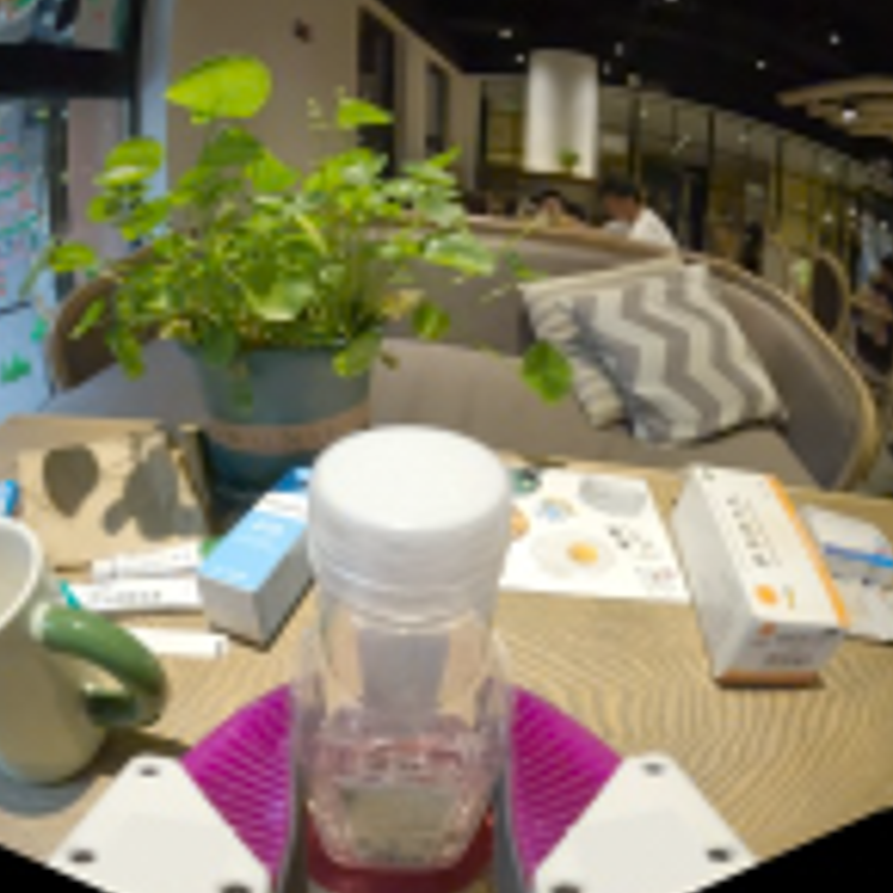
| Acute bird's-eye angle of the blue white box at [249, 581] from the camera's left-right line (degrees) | 74 |
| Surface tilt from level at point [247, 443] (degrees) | 90 |
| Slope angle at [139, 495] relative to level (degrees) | 25 |
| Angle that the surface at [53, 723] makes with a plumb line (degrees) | 2 |
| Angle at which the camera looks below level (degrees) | 28 |
